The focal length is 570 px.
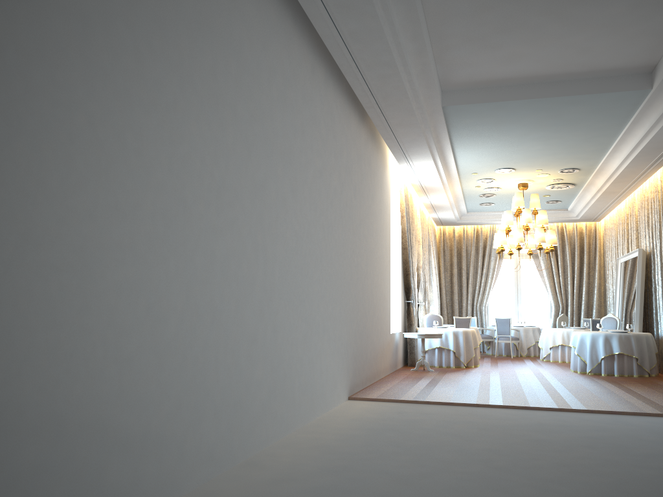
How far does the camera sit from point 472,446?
5.18 meters

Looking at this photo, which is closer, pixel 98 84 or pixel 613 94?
pixel 98 84

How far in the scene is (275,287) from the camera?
5299 mm

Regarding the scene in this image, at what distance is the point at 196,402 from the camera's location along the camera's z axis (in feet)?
12.6

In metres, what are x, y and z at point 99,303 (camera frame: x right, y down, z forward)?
(-1.18, 0.28, 2.92)

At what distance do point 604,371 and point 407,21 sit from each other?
8374 mm

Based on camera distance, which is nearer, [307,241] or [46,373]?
[46,373]

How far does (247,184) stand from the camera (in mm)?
4732

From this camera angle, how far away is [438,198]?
14.5 m

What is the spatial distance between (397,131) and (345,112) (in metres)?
1.46

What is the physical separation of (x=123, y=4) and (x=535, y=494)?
3.93 meters

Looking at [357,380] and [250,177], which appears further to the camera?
[357,380]

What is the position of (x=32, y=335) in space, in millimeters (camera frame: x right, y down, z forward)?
(-1297, 378, 2492)

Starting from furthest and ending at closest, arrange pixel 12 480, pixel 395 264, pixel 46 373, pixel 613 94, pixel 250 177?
pixel 395 264, pixel 613 94, pixel 250 177, pixel 46 373, pixel 12 480

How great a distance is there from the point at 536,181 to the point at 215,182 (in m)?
11.1

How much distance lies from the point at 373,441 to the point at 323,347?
1656 millimetres

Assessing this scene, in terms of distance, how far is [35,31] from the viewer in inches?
100.0

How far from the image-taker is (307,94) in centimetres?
634

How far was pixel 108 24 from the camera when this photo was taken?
3.03 m

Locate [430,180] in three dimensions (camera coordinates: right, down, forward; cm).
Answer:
(218, -148, 1257)

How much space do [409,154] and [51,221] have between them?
8.51 meters

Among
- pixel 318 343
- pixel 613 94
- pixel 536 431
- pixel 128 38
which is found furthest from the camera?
pixel 613 94

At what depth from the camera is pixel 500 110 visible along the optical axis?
29.4 feet
